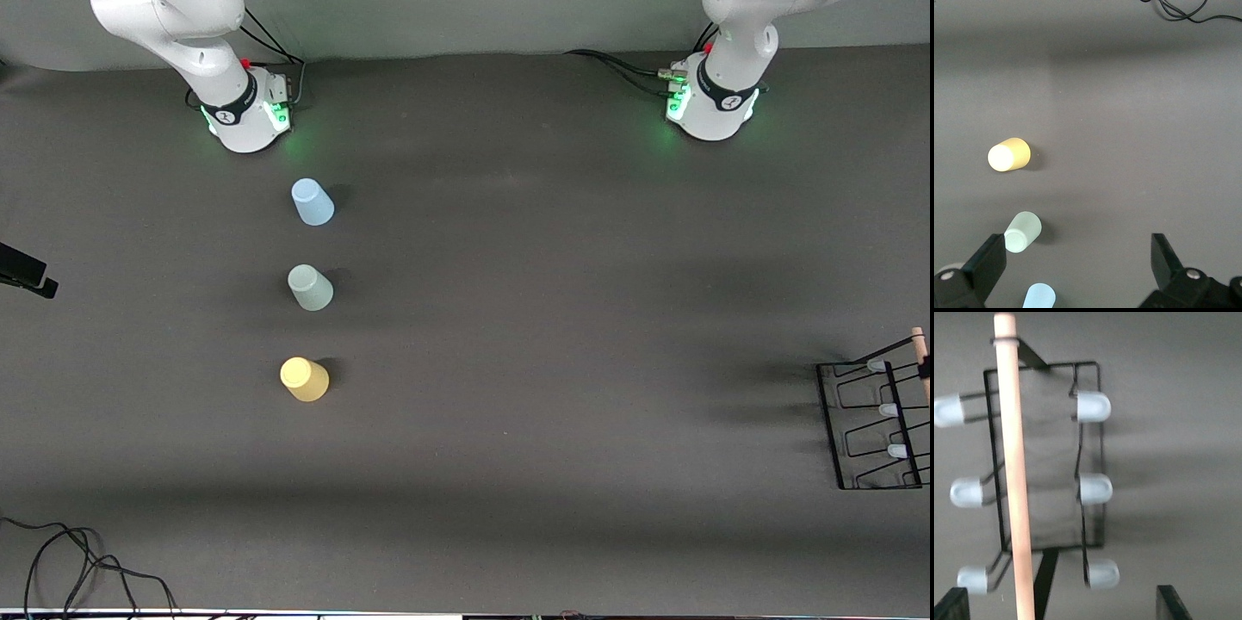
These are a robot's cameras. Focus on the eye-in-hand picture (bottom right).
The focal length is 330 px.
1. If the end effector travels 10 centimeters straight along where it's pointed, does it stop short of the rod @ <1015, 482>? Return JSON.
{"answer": false}
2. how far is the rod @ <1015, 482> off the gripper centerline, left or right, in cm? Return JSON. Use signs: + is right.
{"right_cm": -3.8}
